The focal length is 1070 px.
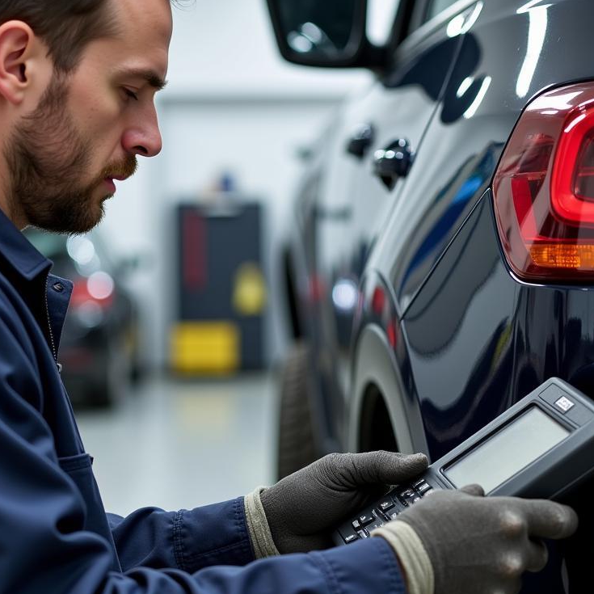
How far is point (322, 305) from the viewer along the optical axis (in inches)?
90.5

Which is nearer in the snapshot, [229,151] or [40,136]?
[40,136]

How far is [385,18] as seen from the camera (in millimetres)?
10643

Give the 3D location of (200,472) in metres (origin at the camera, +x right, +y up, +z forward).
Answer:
(-0.45, -0.82, 4.93)

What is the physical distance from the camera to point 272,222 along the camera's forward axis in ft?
33.6

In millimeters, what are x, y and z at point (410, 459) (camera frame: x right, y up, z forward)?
(123, -176, 1154)

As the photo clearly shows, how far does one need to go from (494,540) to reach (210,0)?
9588mm

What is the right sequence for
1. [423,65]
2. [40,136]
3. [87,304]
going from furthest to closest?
[87,304] → [423,65] → [40,136]

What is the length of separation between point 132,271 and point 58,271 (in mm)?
1620

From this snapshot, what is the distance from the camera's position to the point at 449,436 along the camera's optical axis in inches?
45.5

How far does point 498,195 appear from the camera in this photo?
44.0 inches

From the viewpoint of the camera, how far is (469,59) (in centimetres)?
133

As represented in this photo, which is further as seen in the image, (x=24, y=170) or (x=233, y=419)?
(x=233, y=419)

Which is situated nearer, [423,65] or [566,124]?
[566,124]

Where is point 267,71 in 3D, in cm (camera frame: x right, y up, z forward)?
(-28, 212, 1011)

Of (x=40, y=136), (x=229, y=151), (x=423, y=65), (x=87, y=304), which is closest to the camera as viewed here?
(x=40, y=136)

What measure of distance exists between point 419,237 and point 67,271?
542 centimetres

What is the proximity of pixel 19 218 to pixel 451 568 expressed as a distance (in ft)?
1.84

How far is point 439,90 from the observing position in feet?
4.75

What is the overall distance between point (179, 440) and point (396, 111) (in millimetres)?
4346

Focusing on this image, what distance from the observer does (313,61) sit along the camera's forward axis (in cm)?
223

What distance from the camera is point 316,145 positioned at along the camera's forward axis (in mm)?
2858

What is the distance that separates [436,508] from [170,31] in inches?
23.1
